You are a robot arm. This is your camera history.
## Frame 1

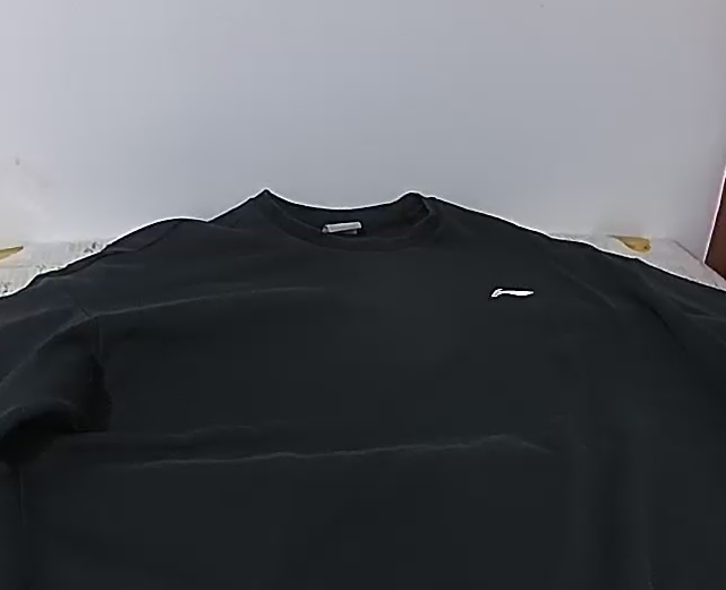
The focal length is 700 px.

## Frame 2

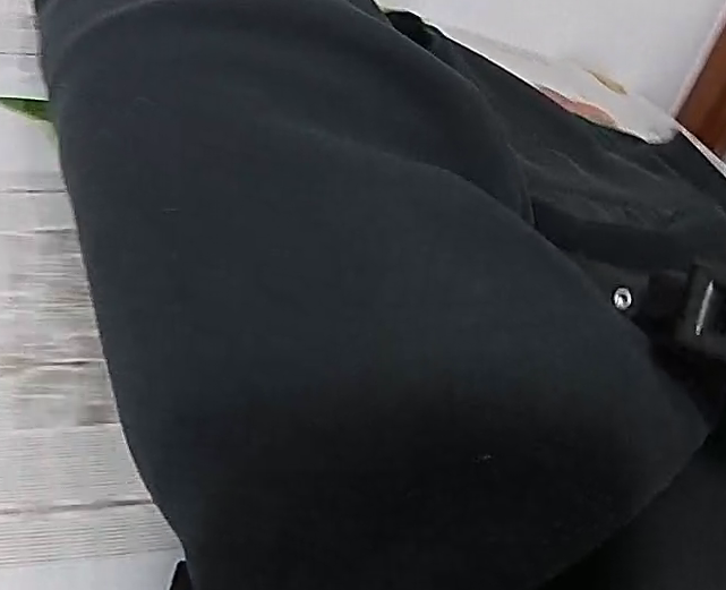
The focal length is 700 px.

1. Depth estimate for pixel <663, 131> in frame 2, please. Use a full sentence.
Relative to the camera, pixel <663, 131> in frame 2 sits at a depth of 57.5 cm.
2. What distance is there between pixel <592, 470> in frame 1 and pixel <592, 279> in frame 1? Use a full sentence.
Going straight from pixel <592, 470> in frame 1 to pixel <592, 279> in frame 1 covers 27.6 cm.
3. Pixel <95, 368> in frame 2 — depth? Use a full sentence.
From where the picture was taken, pixel <95, 368> in frame 2 is about 15.8 cm away.
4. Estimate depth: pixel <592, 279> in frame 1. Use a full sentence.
The camera sees pixel <592, 279> in frame 1 at a depth of 63.5 cm.
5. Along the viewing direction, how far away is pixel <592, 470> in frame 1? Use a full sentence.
From the lens, pixel <592, 470> in frame 1 is about 39.9 cm away.
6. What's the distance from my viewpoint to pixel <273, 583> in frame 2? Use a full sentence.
From where the picture was taken, pixel <273, 583> in frame 2 is about 9.0 cm away.
